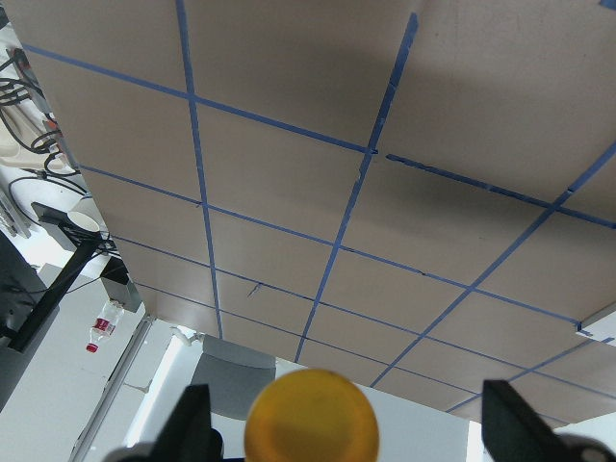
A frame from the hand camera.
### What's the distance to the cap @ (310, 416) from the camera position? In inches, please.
approximately 4.8 in

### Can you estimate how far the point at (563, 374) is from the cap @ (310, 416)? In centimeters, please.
approximately 98.5 cm

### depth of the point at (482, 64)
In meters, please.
approximately 0.432 m

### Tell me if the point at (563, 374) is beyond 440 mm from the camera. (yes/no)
yes

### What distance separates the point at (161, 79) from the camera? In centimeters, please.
approximately 56.6 cm

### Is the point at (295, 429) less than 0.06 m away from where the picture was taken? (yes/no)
no

